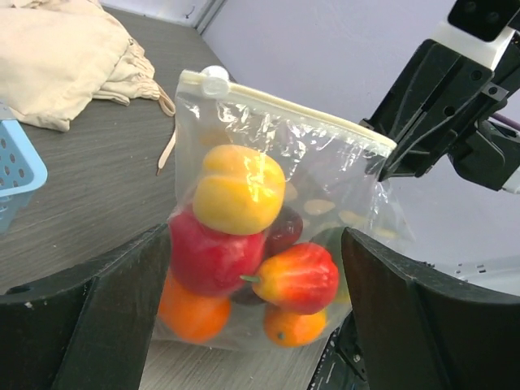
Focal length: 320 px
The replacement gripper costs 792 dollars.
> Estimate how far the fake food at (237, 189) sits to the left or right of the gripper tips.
0.4 inches left or so.
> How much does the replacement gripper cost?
792 dollars
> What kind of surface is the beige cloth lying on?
It is lying on a grey-brown surface with a wood-grain look.
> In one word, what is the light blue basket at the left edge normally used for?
Storage
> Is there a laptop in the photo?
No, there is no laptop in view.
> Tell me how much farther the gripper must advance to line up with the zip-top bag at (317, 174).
About 2.5 inches along the axis.
